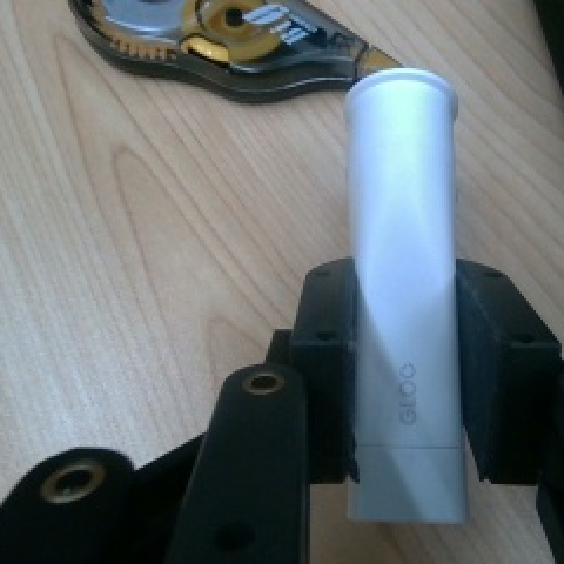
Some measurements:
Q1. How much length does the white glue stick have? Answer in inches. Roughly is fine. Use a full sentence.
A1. Lengthwise, the white glue stick comes in at around 3 inches.

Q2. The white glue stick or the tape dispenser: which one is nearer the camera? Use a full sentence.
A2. From the camera's viewpoint, the closer of the white glue stick and the tape dispenser is the white glue stick.

